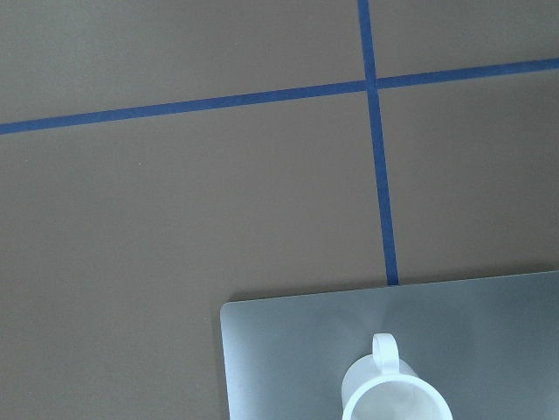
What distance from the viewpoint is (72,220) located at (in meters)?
0.380

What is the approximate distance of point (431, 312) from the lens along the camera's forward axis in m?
0.351

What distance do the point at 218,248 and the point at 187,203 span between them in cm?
5.0

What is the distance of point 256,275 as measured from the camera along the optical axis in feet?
1.203

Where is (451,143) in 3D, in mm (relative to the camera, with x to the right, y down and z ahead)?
(151, -60, 358)

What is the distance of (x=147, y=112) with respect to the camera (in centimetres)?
37.8

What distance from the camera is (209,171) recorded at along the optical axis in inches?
14.66

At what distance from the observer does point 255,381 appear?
1.183 feet

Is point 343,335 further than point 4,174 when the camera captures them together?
No

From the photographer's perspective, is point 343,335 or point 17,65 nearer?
point 343,335

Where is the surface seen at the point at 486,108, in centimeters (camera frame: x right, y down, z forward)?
(18.2, -9.1, 35.7)

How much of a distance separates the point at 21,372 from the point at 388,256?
14.06 inches

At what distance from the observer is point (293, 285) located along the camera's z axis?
36.4 centimetres

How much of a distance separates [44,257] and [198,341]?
165 mm

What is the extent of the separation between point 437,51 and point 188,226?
0.273m

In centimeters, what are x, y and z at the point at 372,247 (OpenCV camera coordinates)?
(8.2, 3.1, 36.0)

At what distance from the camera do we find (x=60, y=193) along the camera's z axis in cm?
38.2

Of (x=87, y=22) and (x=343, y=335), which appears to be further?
(x=87, y=22)

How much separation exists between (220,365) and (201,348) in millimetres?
23

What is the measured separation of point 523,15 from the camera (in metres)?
0.357

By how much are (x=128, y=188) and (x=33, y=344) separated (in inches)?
6.76
